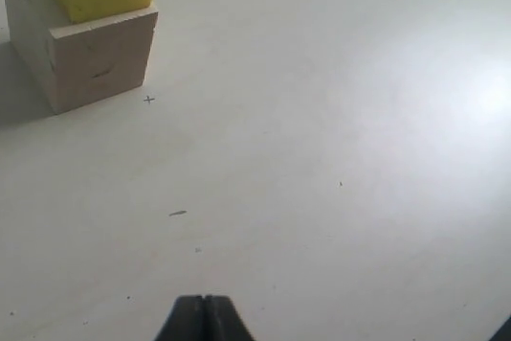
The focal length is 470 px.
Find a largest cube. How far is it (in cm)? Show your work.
Location: (84, 63)
Endpoints: (18, 52), (147, 62)
Apparent size = √((147 - 18)² + (62 - 52)²) = 129 px
True size ≈ 9.9 cm
Depth = focal length × true size / apparent size = 470 × 9.9 / 129 = 36.1 cm
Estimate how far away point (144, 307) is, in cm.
31.5
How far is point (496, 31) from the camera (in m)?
0.565
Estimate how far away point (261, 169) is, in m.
0.390
